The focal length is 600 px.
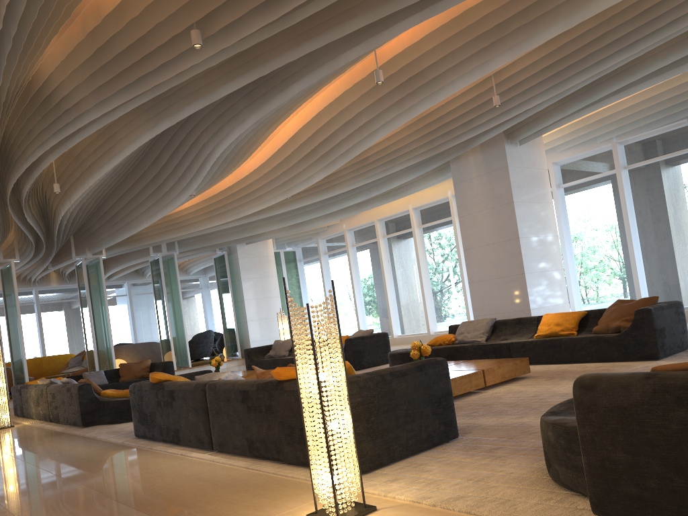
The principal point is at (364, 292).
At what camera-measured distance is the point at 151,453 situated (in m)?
5.35

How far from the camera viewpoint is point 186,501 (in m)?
3.57

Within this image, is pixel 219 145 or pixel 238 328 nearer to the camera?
pixel 219 145

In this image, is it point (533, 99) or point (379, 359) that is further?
point (379, 359)

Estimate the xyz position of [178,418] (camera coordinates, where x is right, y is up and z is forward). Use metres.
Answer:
(-1.67, -1.13, 5.34)

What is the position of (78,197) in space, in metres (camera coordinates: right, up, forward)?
(-4.90, 1.62, 10.22)

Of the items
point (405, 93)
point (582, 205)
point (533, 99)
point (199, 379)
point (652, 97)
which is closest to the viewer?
point (199, 379)

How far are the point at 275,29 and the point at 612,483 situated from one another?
456 centimetres

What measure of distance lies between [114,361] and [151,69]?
11.1 meters

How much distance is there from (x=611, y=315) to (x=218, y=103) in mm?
5543

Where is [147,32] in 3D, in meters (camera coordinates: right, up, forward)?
(-2.03, 2.42, 5.56)

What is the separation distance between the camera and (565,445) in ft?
8.79

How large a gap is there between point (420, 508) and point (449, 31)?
17.7 feet

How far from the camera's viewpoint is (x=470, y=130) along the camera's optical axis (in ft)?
31.1

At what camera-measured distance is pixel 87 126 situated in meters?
6.96

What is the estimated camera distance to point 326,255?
1866 cm

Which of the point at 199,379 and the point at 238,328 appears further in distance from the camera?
the point at 238,328

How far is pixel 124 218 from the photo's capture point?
42.7 feet

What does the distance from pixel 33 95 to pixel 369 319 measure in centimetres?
1170

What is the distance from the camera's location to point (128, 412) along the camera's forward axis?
7688 millimetres

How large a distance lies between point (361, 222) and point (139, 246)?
6.01m

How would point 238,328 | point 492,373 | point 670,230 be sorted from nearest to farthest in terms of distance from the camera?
point 492,373 → point 670,230 → point 238,328

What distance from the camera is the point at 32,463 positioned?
5742 millimetres
